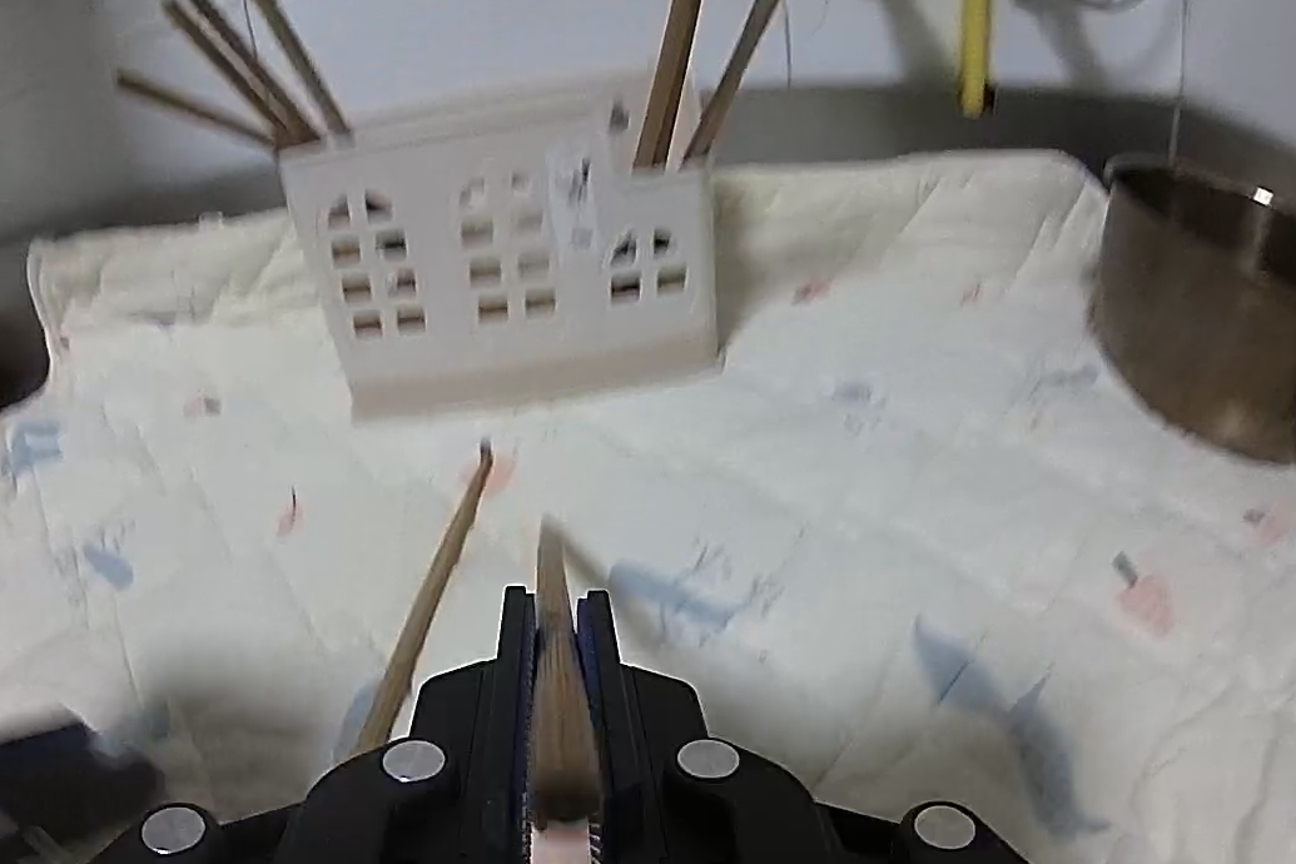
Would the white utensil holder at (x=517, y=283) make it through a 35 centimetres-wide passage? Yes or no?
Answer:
Yes.
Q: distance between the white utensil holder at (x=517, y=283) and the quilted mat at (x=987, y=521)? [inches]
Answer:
8.9
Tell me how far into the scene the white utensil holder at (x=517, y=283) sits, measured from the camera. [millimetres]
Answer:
347
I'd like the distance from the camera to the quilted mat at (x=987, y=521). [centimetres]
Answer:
26.0
